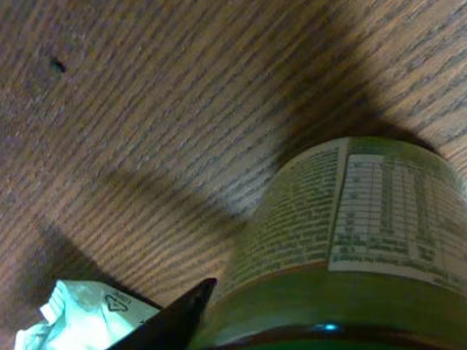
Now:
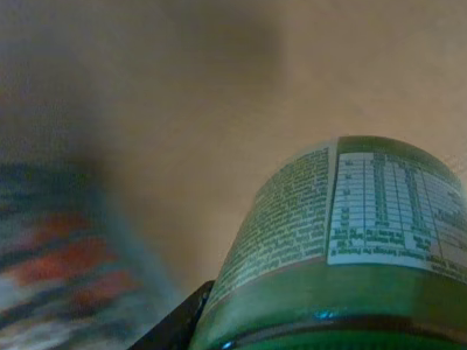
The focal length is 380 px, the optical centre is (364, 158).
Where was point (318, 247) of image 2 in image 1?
moved
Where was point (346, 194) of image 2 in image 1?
moved
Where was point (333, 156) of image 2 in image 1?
moved
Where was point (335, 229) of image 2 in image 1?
moved
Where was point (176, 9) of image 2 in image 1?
out of view
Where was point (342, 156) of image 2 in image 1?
moved
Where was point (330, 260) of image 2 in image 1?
moved
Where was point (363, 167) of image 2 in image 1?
moved
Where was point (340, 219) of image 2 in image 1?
moved
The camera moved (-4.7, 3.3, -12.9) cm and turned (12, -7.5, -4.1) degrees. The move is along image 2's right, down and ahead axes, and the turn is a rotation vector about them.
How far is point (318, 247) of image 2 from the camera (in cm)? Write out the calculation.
Same point in image 1: it moved, so can't triangulate
Estimated depth ≈ 6.3 cm
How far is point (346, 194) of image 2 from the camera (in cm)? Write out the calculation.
Same point in image 1: it moved, so can't triangulate
Estimated depth ≈ 7.4 cm
